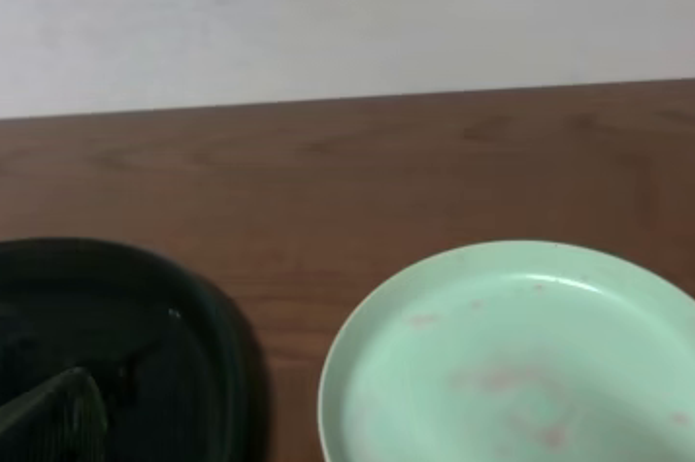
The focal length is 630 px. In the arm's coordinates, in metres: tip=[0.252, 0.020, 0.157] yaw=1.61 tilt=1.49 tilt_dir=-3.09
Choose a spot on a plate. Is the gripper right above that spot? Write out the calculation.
Plate: pixel (529, 363)
Going straight down, the gripper lands: below the picture
Error right in the picture ≈ 0.048 m
Error up in the picture ≈ 0.153 m
Picture right, in the arm's axes = (cos(yaw), sin(yaw)) = (cos(1.61), sin(1.61)) = (-0.039, 0.999)
Picture up, in the arm's axes = (-sin(yaw), cos(yaw)) = (-0.999, -0.039)
Move = error right × picture right + error up × picture up = 0.048 × (-0.039, 0.999) + 0.153 × (-0.999, -0.039) = (-0.155, 0.042) m
Target = tip + move = (0.252, 0.020) + (-0.155, 0.042) = (0.097, 0.062) m
Length of the move = √((-0.155)² + 0.042²) = 0.161 m
Lined up (within 0.02 m)? 0.161 ≥ 0.02, so no
